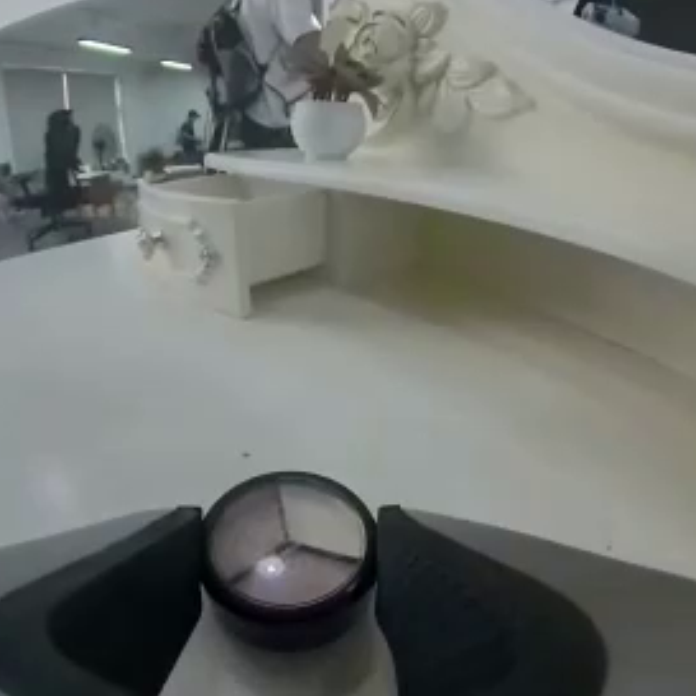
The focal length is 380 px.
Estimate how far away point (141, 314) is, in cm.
25.5
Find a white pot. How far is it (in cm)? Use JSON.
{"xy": [330, 126], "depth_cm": 27.5}
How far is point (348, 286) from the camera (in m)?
0.291
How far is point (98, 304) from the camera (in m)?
0.272
